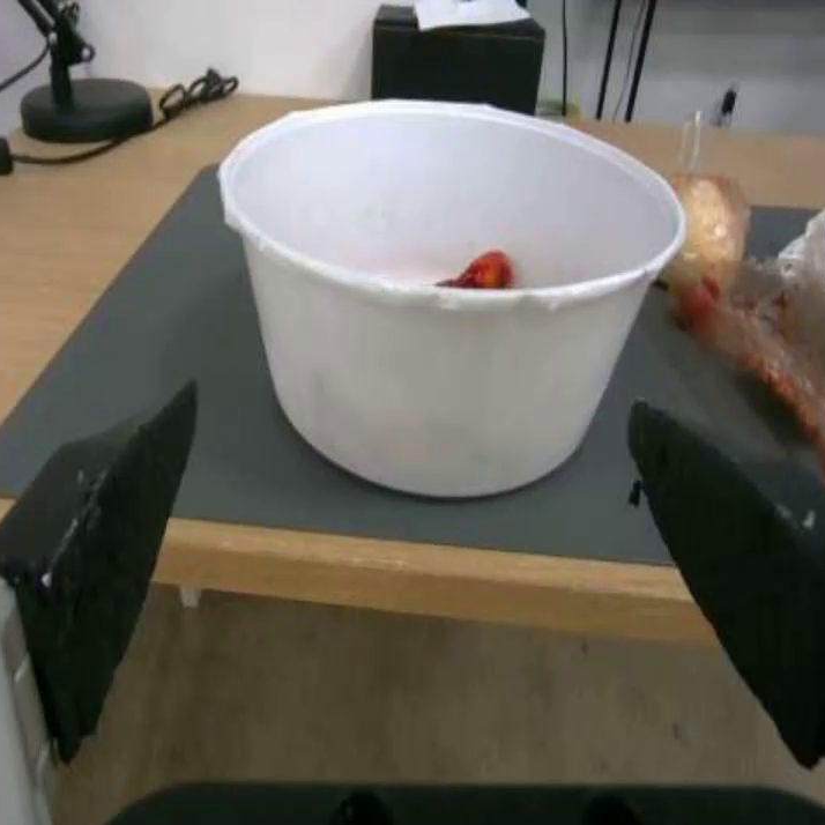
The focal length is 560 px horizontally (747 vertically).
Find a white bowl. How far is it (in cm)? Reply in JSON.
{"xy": [435, 391], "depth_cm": 24.3}
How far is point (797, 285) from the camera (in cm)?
40.1
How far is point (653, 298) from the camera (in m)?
0.435
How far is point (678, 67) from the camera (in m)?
2.791
